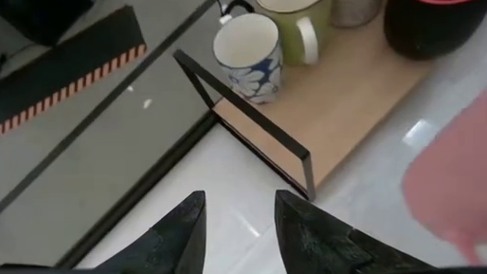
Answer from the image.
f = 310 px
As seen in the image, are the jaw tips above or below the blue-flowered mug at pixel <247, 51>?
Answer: Below.
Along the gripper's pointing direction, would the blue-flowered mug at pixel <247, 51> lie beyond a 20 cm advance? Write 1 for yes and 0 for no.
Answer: 1
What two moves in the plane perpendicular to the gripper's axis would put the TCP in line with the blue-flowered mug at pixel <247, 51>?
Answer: 2.5 cm right, 4.4 cm up.
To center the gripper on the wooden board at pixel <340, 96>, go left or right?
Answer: Right.
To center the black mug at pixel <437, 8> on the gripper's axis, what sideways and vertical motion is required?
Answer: 22.2 cm right, 9.0 cm up.
